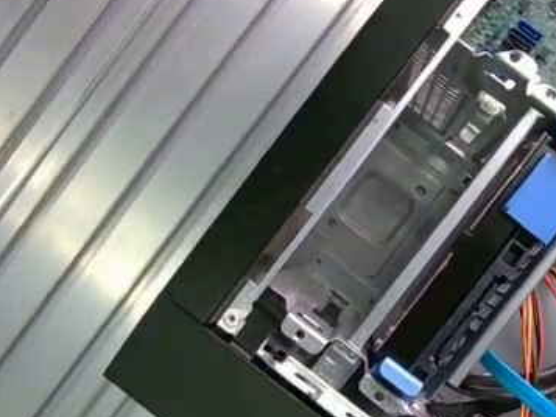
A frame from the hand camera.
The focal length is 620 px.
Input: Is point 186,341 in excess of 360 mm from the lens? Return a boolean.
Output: False
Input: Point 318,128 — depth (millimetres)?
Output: 206
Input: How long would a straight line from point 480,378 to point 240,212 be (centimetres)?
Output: 16.0
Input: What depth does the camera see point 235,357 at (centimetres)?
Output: 20.6
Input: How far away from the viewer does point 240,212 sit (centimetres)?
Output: 20.8
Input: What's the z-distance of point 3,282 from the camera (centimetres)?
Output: 40.9
